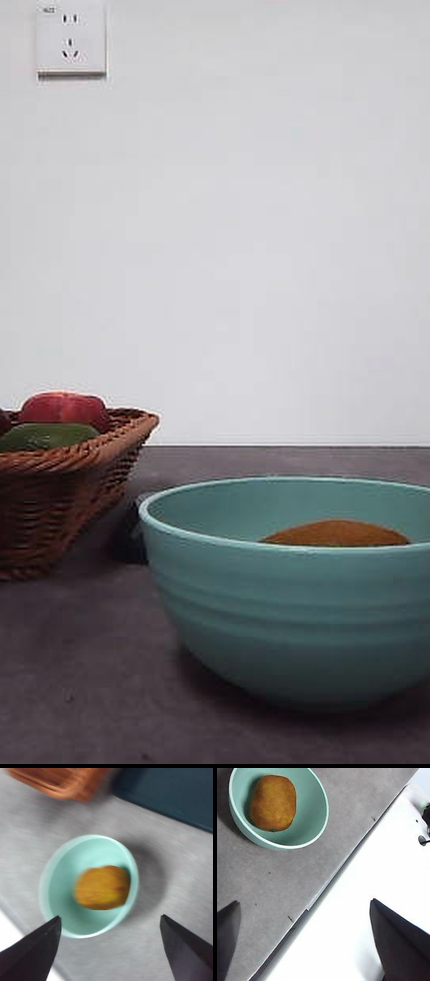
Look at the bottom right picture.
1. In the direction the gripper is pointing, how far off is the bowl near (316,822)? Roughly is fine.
0.21 m
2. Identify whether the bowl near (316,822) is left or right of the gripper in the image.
right
